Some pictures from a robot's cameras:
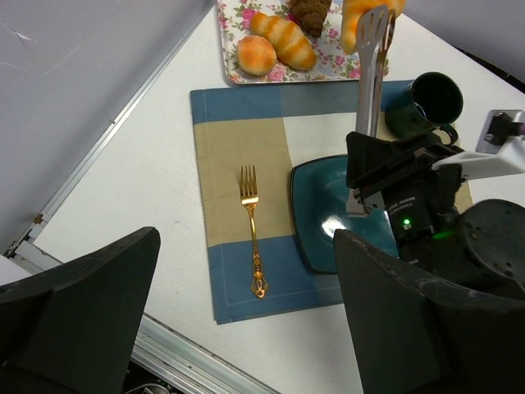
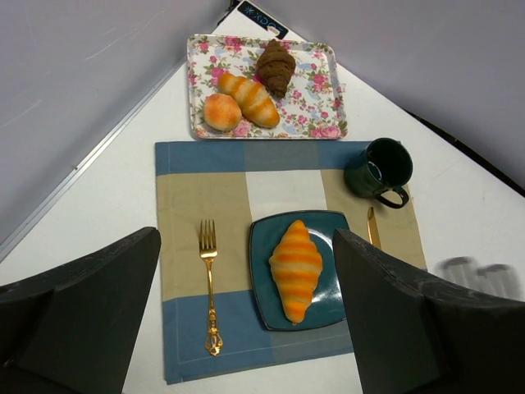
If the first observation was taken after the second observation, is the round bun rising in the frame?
Yes

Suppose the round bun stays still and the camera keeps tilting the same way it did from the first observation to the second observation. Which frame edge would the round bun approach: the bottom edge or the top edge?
The bottom edge

